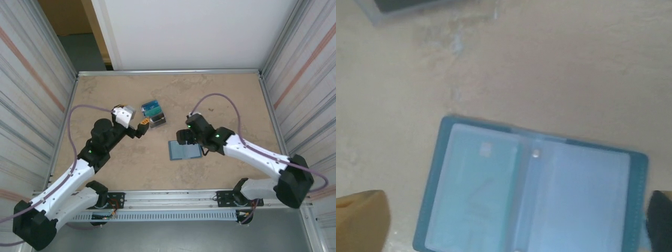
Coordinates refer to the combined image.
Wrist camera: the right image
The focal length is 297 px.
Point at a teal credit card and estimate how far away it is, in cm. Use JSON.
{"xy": [475, 199], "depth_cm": 22.1}
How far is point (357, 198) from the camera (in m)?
0.08
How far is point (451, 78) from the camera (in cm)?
25.3
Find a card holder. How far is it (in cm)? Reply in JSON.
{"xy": [579, 214], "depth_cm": 20.6}
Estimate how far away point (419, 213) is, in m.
0.23
